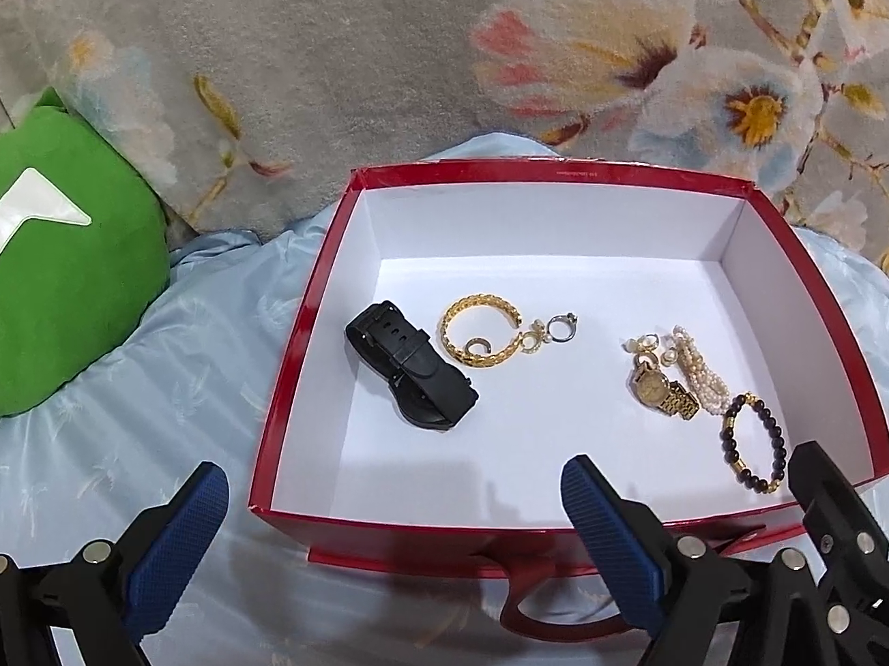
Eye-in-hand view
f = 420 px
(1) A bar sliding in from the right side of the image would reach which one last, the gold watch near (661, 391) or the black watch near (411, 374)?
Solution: the black watch
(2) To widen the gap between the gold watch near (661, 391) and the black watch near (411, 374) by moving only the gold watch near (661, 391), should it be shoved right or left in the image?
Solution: right
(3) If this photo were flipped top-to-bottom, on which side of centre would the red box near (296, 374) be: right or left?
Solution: left
